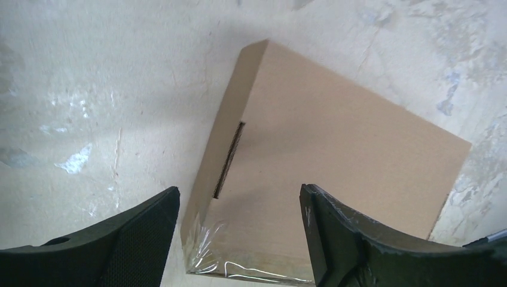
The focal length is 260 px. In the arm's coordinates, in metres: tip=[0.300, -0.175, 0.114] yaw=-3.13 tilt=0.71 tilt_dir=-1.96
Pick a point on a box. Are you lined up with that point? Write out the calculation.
Box: at (307, 130)
Going straight down, the gripper lands at: (227, 168)
Error right in the image ≈ 0.062 m
Error up in the image ≈ 0.026 m
Image right, in the arm's axes = (cos(yaw), sin(yaw)) = (cos(-3.13), sin(-3.13)) = (-1.000, -0.012)
Image up, in the arm's axes = (-sin(yaw), cos(yaw)) = (0.012, -1.000)
Move = error right × image right + error up × image up = 0.062 × (-1.000, -0.012) + 0.026 × (0.012, -1.000) = (-0.062, -0.027) m
New position = tip + move = (0.300, -0.175) + (-0.062, -0.027) = (0.238, -0.202) m
Distance to move = √((-0.062)² + (-0.027)²) = 0.068 m
Lined up (within 0.02 m)? 0.068 ≥ 0.02, so no
